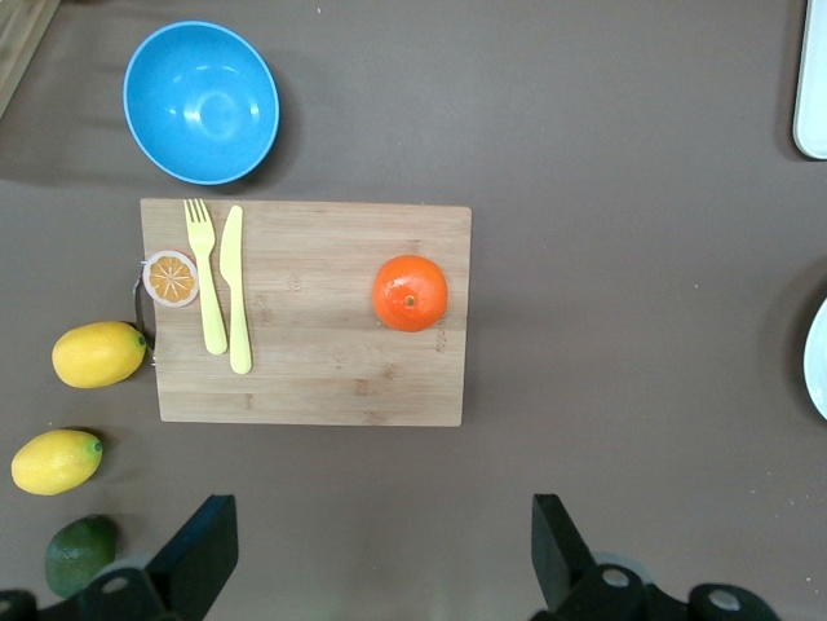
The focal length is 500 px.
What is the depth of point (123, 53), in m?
0.473
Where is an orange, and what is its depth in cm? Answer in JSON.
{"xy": [408, 285], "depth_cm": 46.3}
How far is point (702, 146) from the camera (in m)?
0.510
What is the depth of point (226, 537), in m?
0.145
